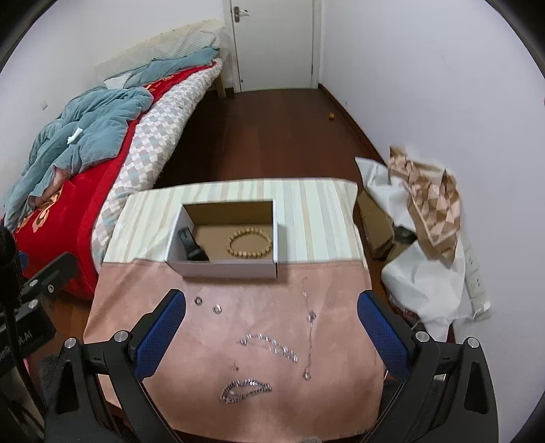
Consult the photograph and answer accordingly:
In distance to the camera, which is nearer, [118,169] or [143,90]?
[118,169]

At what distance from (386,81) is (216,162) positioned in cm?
115.0

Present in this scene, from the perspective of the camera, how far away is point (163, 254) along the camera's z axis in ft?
1.29

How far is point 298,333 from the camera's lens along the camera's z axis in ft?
1.01

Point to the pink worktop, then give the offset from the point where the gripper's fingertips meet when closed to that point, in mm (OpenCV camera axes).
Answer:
[170,392], offset (-170, 236, 118)

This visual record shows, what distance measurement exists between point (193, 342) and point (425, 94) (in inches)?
45.18

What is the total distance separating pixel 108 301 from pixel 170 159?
1240 millimetres

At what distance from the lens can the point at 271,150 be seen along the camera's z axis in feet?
4.22

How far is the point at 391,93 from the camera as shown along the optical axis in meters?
0.81

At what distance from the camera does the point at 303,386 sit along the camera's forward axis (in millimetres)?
259

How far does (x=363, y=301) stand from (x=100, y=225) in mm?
576

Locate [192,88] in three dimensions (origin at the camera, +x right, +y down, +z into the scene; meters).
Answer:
(-0.459, -0.846, 0.967)

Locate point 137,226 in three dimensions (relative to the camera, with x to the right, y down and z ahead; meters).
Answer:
(-0.325, -0.013, 0.439)

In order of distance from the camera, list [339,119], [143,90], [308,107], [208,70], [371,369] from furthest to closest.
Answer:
1. [308,107]
2. [339,119]
3. [208,70]
4. [143,90]
5. [371,369]

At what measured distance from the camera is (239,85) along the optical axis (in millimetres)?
1894

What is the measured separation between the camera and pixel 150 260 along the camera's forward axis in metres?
0.38

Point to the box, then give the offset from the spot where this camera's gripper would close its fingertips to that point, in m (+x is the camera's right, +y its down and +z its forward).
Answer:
(225, 268), offset (-0.072, 0.020, 0.193)

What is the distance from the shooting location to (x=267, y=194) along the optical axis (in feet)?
1.54

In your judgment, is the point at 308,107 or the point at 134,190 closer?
the point at 134,190
